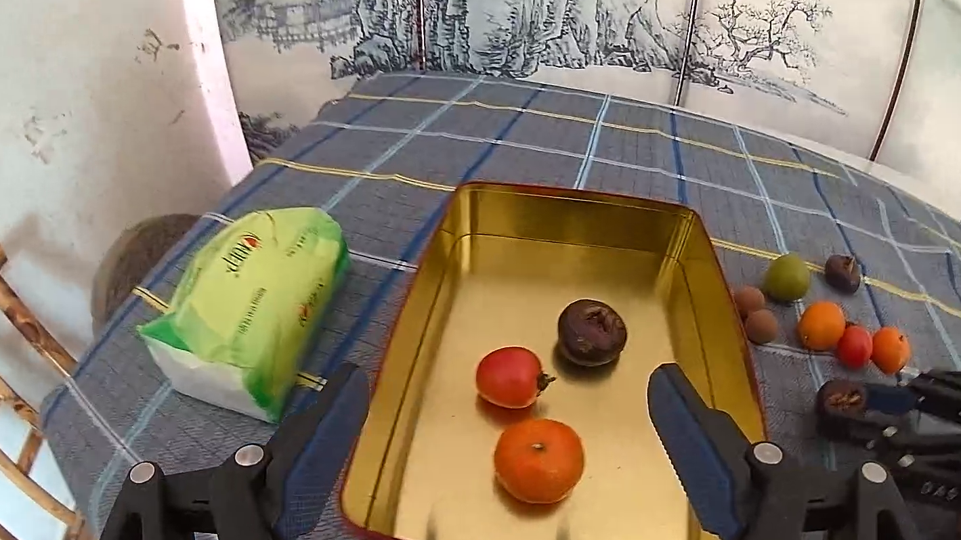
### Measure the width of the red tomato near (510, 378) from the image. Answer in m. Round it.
Approximately 0.03 meters

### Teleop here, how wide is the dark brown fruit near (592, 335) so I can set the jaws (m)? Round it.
Approximately 0.04 meters

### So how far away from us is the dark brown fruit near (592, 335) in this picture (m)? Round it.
Approximately 0.22 meters

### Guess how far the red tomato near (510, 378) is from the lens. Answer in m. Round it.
Approximately 0.20 meters

